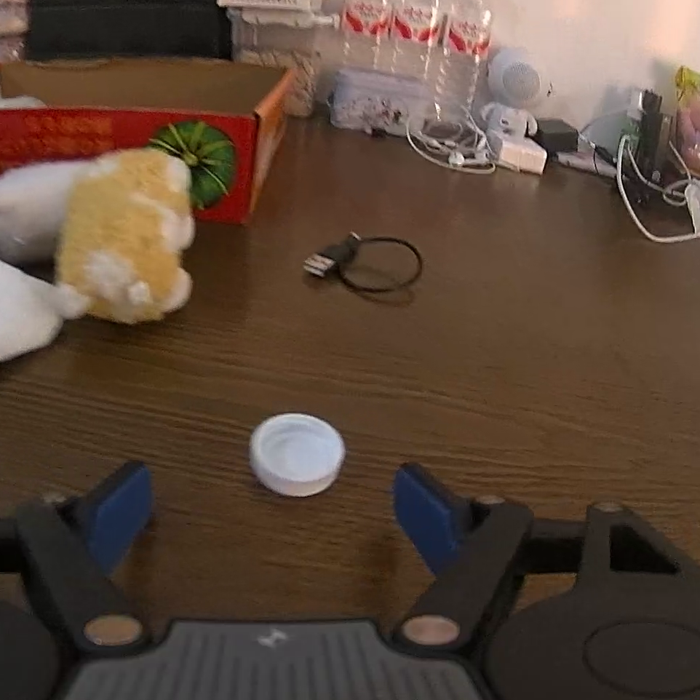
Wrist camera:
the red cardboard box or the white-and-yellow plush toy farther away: The red cardboard box.
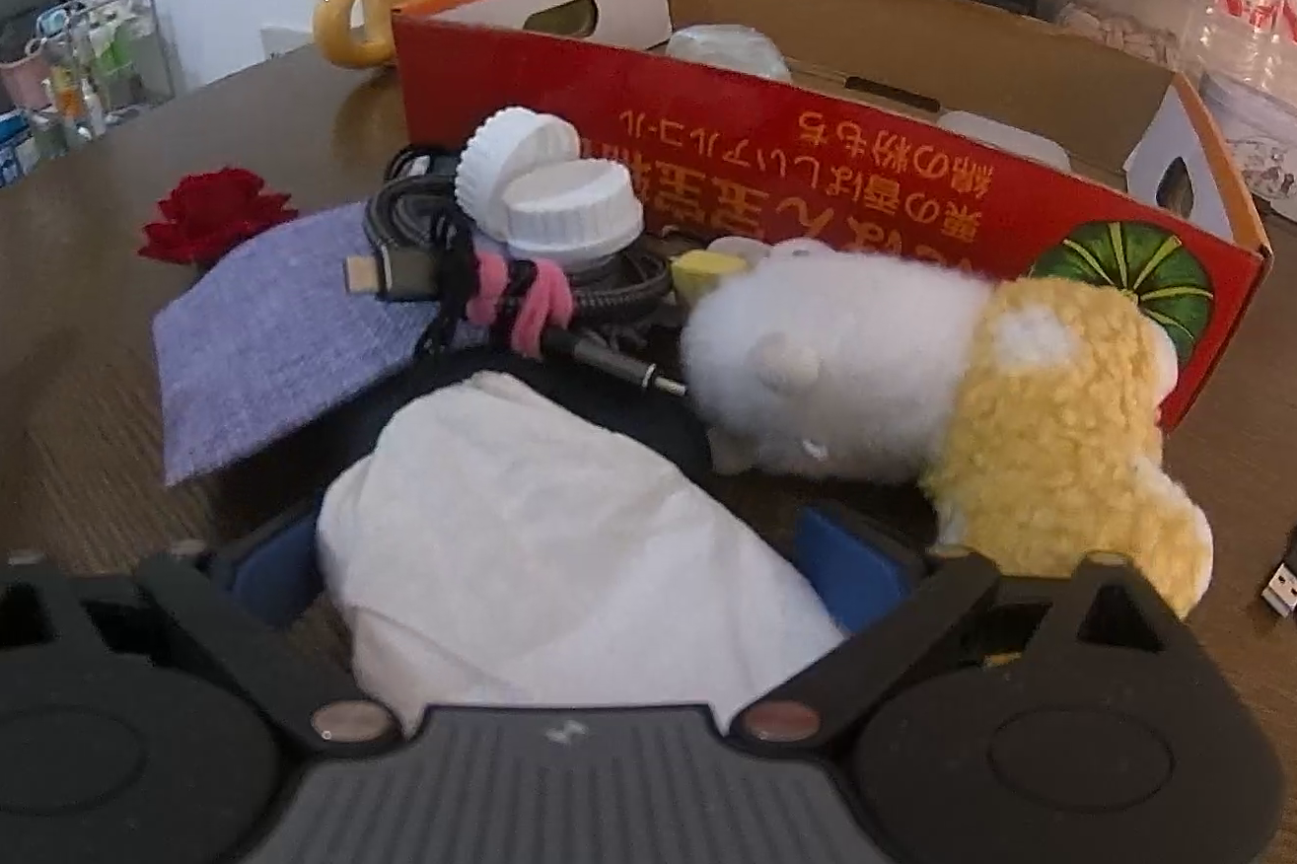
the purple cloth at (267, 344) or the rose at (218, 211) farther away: The rose.
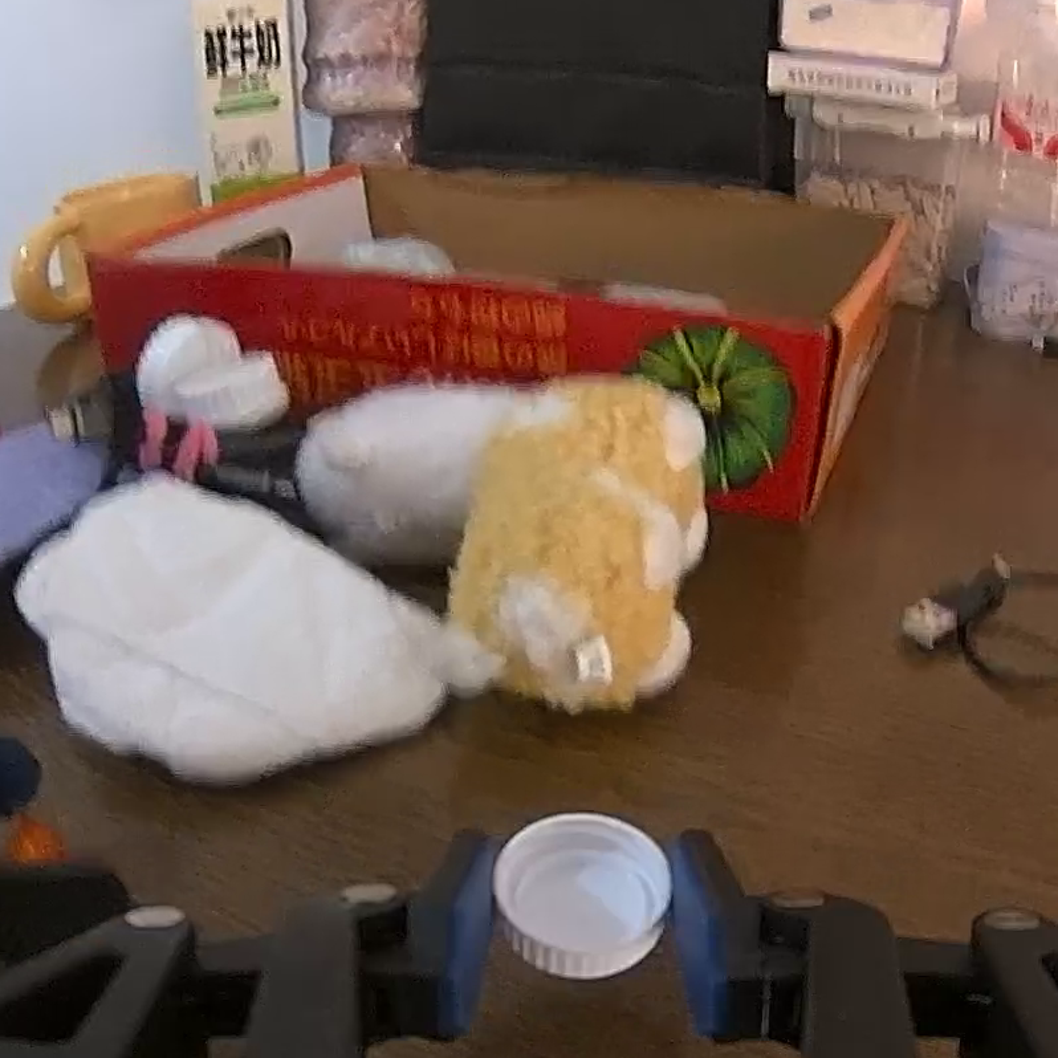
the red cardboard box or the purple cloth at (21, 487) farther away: The red cardboard box.
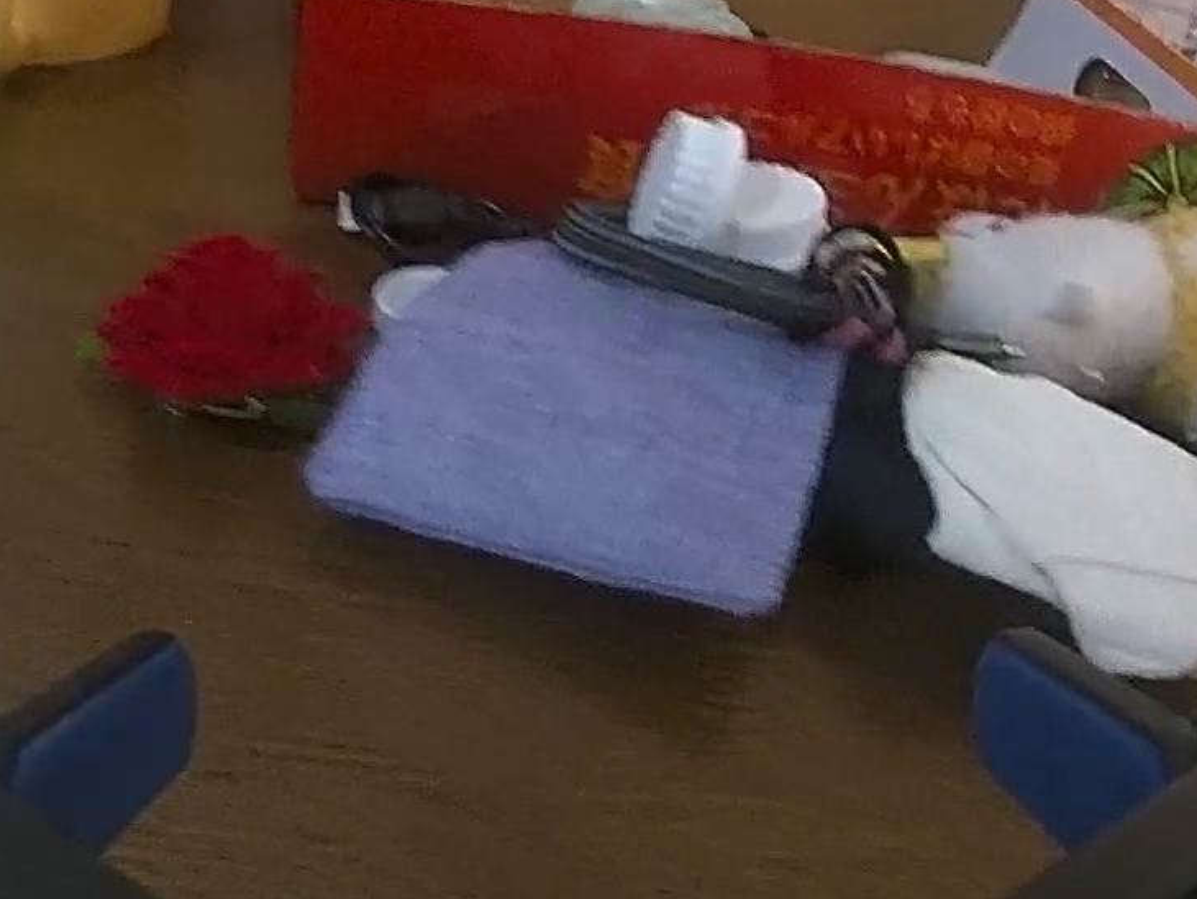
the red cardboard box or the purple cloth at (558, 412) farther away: The red cardboard box.
